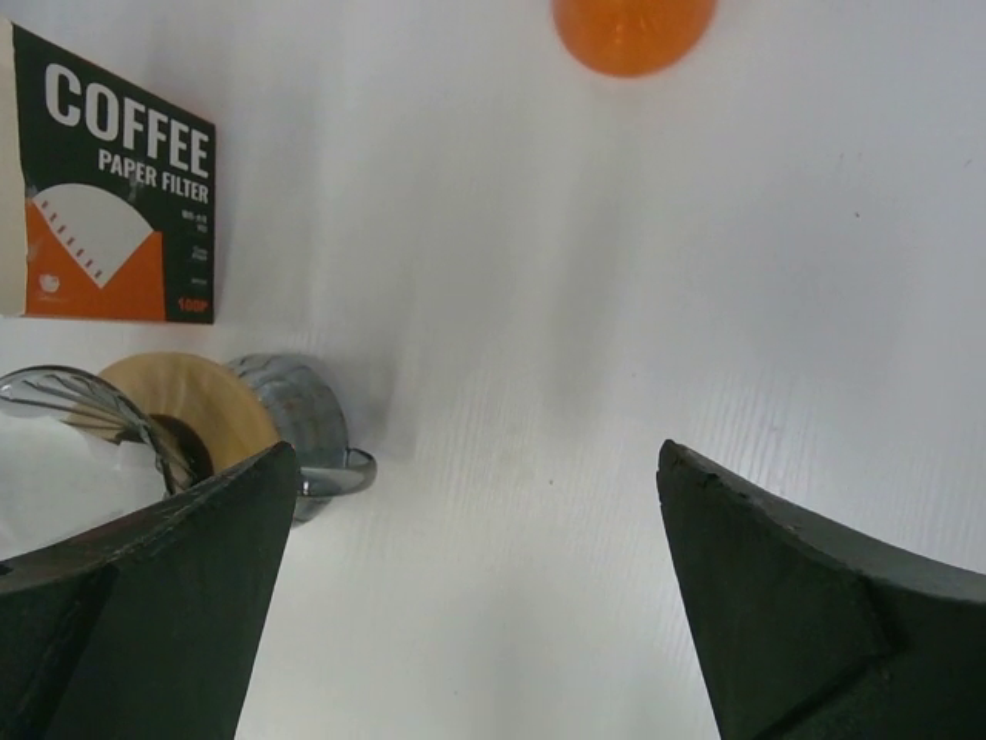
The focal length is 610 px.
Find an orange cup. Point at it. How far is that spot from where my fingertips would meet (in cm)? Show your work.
Where the fingertips would meet: pixel (477, 457), depth ≈ 14.9 cm
Orange cup: pixel (632, 31), depth ≈ 33.0 cm
Forward = object depth - fingertip depth = 33.0 - 14.9 = 18.1 cm
Right of the fingertips ≈ 8.1 cm
Down from the fingertips ≈ -21.0 cm
Total distance = sqrt(forward^2 + right^2 + down^2) = sqrt(18.1^2 + 8.1^2 + (-21.0)^2) = 28.9 cm
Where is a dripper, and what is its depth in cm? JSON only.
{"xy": [193, 404], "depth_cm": 27.8}
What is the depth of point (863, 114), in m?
0.314
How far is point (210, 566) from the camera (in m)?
0.101
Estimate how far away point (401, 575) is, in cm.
37.3
